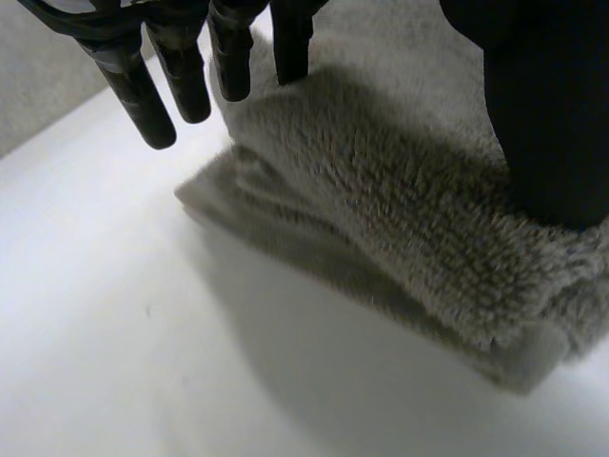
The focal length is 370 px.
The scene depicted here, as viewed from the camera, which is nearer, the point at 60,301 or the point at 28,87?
the point at 60,301

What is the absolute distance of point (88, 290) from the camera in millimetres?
206

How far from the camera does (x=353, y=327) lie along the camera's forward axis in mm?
137

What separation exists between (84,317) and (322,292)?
5.11 inches

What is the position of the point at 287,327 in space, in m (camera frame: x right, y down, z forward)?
(-0.007, 0.037, 0.144)

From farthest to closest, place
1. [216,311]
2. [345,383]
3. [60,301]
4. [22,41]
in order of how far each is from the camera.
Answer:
[22,41] → [60,301] → [216,311] → [345,383]

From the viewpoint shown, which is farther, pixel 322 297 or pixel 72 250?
pixel 72 250

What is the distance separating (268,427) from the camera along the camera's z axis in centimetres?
12.1

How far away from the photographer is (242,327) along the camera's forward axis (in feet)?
0.50

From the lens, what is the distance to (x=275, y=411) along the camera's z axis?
12.4cm

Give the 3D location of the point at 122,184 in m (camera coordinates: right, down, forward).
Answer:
(-0.141, -0.037, 0.287)

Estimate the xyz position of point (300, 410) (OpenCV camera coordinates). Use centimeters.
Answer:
(-0.2, 5.9, 12.2)

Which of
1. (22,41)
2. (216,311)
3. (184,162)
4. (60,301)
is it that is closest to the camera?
(216,311)

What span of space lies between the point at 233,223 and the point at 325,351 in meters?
0.09

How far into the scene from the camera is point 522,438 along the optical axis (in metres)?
0.10

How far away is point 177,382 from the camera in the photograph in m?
0.14

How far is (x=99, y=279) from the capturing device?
0.21 m

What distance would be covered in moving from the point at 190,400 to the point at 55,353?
92 millimetres

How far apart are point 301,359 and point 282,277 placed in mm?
39

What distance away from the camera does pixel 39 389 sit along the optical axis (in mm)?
168

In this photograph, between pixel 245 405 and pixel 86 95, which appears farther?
pixel 86 95

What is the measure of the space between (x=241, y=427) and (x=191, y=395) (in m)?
0.03

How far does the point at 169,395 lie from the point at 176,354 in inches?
0.67
